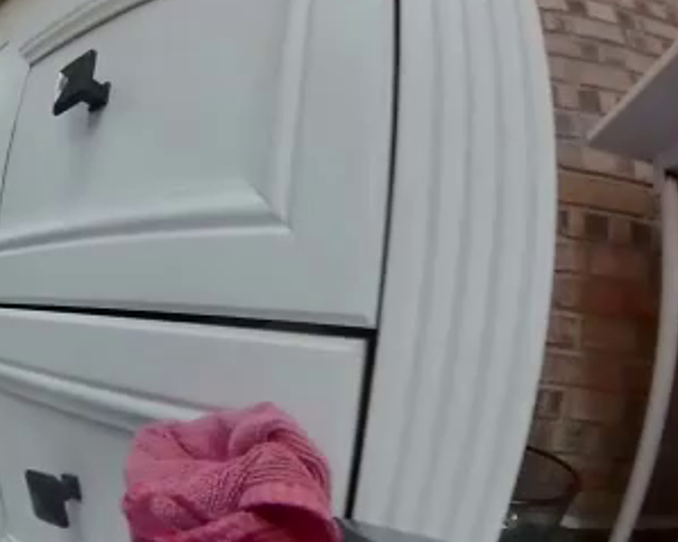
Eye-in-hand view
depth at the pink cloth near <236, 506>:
3 in
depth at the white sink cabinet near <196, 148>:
5 in
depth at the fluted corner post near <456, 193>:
4 in
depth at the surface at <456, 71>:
4 in
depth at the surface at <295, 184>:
5 in
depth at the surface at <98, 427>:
5 in
